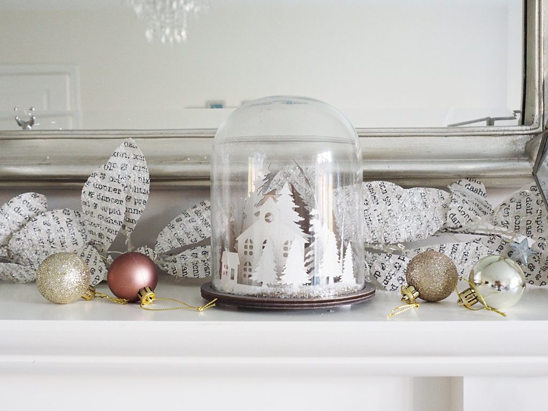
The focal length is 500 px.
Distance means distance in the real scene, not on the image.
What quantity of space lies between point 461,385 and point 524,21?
19.1 inches

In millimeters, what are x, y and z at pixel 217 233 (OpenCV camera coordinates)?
(-63, 31, 551)

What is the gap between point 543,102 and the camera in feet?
2.16

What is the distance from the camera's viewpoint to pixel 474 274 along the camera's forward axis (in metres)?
0.47

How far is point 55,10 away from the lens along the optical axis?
66 centimetres

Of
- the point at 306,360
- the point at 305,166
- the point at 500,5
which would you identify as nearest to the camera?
the point at 306,360

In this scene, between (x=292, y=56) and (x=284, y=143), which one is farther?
(x=292, y=56)

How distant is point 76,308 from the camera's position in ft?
1.59

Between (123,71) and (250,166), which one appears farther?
(123,71)

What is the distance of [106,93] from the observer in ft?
2.19

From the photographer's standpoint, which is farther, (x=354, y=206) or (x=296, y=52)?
(x=296, y=52)

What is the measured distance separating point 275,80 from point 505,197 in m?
0.35

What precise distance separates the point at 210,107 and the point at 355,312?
0.35 m

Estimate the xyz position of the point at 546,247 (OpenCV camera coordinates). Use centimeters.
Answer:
(32, 5, 59)

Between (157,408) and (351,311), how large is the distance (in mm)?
204

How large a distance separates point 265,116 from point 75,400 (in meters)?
0.34

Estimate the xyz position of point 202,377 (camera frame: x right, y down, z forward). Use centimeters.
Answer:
(-7, 16, 47)

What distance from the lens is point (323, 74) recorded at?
26.3 inches

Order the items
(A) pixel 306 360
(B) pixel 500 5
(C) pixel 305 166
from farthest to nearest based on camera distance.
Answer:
(B) pixel 500 5
(C) pixel 305 166
(A) pixel 306 360

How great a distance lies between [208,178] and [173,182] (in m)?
0.05

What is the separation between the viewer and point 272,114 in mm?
554

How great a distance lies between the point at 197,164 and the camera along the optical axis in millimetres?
670

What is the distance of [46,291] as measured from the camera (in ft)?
1.62
